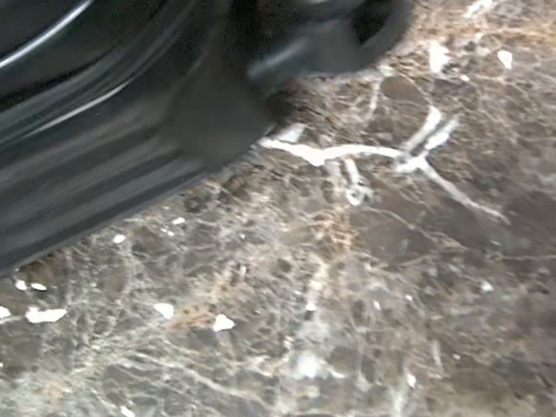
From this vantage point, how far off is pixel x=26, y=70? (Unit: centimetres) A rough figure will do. around 17 cm
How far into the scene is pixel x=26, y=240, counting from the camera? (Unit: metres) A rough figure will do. around 0.24 m
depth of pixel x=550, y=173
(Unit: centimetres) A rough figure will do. around 20 cm
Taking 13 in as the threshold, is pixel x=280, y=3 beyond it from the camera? nope
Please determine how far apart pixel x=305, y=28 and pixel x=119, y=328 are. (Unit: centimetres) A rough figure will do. around 14 cm
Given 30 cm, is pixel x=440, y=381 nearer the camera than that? yep
